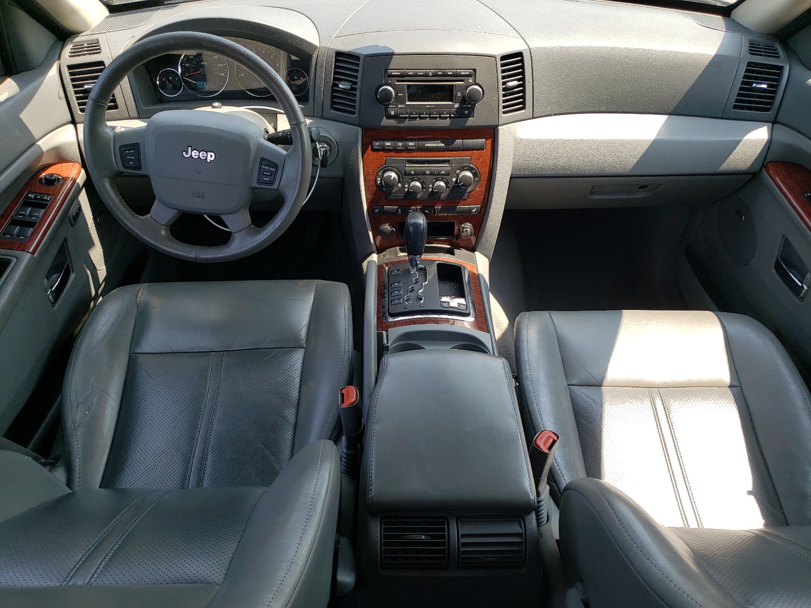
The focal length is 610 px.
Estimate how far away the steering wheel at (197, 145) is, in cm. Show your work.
Edge pixels: (197, 31), (197, 261)
Real span ≈ 39.4 cm
Span in pixels = 261 - 31 = 230 px
Distance = focal length × real span / span in pixels = 610 × 39.4 / 230 = 104.5 cm
